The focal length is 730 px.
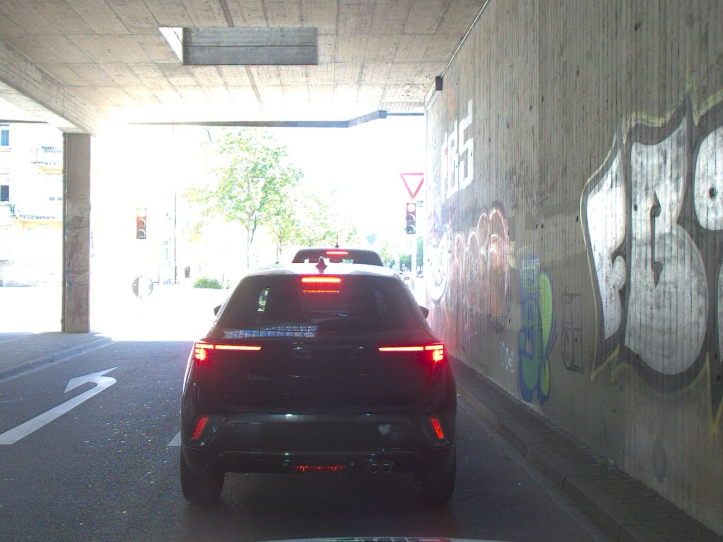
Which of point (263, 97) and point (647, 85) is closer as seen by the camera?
point (647, 85)

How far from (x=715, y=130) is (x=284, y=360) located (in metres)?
2.80

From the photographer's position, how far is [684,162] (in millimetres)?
4557

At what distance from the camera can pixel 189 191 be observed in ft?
185

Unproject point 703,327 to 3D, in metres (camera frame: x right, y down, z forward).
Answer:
(2.03, 0.32, 4.34)

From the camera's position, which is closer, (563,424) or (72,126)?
(563,424)

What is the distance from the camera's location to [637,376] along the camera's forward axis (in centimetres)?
523

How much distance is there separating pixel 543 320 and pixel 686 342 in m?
2.93

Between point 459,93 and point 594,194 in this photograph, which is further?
point 459,93

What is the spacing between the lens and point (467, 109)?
11.3 metres

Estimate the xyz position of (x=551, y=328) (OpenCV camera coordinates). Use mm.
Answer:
(1867, 532, 7172)

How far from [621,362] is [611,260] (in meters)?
0.75

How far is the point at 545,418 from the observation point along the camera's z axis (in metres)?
7.16

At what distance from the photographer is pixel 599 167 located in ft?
19.3

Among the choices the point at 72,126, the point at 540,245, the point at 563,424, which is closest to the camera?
the point at 563,424

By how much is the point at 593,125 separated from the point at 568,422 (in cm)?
254

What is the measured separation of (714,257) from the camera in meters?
4.22

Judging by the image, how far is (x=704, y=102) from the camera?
4.32 meters

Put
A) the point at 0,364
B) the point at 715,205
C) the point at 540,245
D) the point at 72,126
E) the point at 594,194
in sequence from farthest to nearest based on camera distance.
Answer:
the point at 72,126 > the point at 0,364 > the point at 540,245 > the point at 594,194 > the point at 715,205

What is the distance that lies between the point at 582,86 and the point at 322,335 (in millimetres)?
3450

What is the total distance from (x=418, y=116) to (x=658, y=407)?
12.7m

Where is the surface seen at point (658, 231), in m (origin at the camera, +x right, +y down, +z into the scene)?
(1.99, -0.26, 4.91)

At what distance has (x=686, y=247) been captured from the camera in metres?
4.49
